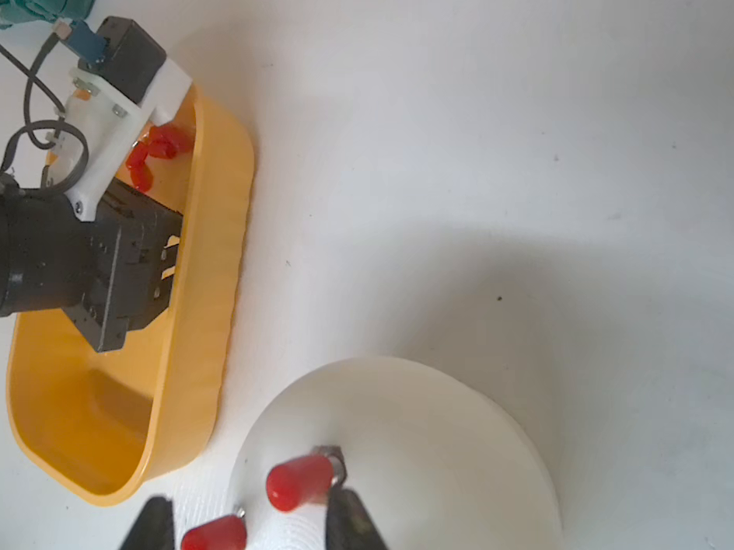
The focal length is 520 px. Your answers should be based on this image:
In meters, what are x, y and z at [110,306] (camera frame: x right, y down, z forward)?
(-0.133, 0.016, 0.249)

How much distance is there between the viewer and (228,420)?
0.326 metres

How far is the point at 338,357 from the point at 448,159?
0.373ft

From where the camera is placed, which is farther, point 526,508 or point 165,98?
point 165,98

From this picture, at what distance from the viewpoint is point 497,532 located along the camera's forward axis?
0.171 metres

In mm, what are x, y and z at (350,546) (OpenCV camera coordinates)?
(-4, 39, 85)

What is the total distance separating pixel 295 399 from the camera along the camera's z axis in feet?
0.630

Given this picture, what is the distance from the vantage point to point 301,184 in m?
0.318

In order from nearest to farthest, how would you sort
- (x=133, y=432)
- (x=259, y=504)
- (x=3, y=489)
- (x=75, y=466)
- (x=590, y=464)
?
(x=259, y=504)
(x=590, y=464)
(x=75, y=466)
(x=133, y=432)
(x=3, y=489)

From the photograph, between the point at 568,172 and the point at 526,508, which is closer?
the point at 526,508

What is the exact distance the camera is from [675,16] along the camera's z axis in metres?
0.245

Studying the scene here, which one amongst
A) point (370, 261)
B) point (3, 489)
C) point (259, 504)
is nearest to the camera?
point (259, 504)

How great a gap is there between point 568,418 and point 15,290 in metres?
0.256

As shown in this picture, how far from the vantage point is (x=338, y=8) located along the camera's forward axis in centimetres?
31.7

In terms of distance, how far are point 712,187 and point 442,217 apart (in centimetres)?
10.2

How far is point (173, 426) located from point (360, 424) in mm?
151

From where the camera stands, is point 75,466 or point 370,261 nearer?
point 370,261

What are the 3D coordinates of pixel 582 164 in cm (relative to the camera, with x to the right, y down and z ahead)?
(8.9, -4.6, 25.4)

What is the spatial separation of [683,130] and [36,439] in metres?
0.393

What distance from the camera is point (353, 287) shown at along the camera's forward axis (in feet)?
0.973

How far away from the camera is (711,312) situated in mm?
232

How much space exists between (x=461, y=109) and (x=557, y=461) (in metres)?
0.156

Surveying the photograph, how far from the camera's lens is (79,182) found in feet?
0.787
